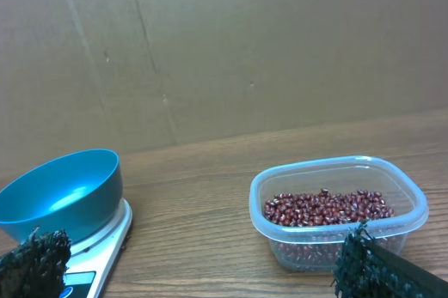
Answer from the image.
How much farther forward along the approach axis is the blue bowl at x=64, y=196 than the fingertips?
294mm
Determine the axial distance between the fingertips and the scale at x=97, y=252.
189mm
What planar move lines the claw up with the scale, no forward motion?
left: 138mm; down: 196mm
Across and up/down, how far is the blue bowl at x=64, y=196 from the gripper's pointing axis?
left: 227mm; down: 187mm
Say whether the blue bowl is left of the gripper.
yes
